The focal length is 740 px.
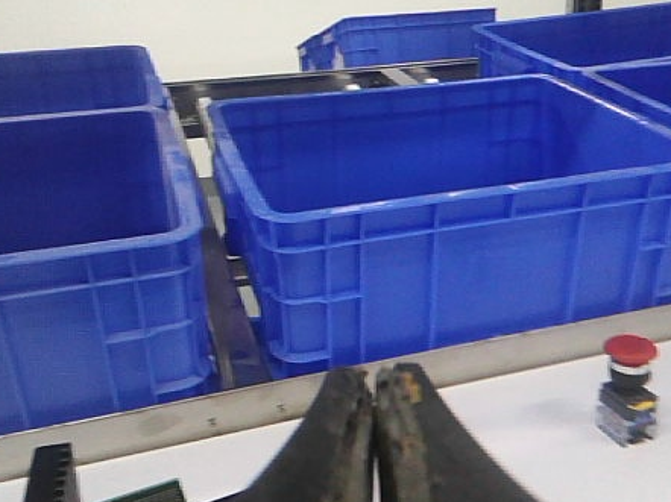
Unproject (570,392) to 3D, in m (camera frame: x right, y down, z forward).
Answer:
(0.204, 0.123, 0.642)

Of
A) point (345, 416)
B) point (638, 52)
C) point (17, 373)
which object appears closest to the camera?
point (345, 416)

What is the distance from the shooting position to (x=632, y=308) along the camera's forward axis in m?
0.71

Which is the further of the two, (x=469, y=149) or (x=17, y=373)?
(x=469, y=149)

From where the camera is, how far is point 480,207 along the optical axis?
0.61 meters

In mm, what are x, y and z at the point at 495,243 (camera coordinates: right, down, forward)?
(137, -6, 628)

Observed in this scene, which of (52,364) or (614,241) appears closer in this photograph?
(52,364)

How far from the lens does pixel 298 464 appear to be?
0.09 meters

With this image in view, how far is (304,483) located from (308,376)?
546 mm

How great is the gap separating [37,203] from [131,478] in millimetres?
356

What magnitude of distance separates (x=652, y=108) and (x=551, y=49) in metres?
0.48

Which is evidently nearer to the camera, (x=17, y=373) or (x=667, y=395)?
(x=17, y=373)

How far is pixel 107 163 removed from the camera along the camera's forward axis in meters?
0.80

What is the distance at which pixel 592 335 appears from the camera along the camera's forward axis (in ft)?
2.27

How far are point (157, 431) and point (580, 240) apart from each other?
0.39 m

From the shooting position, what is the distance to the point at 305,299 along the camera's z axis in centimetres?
60.1

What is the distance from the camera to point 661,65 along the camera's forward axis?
3.180 feet

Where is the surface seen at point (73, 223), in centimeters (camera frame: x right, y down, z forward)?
(-28.2, -3.0, 82.0)

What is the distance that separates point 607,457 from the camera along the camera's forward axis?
0.55 metres

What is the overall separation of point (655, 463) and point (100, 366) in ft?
1.37

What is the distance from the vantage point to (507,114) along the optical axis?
92.2 cm

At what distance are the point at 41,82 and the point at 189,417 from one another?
2.058ft

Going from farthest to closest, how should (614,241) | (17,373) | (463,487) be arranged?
(614,241) → (17,373) → (463,487)
